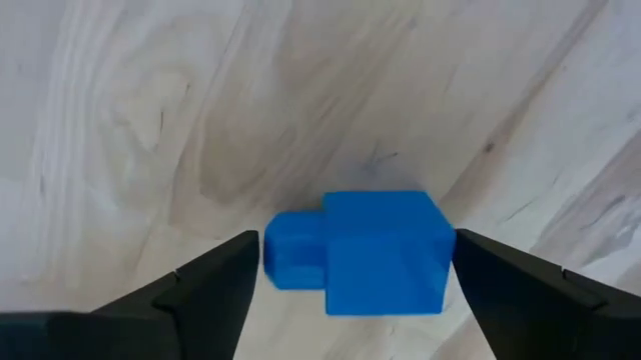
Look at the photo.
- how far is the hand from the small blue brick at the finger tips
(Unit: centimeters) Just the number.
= 1.3
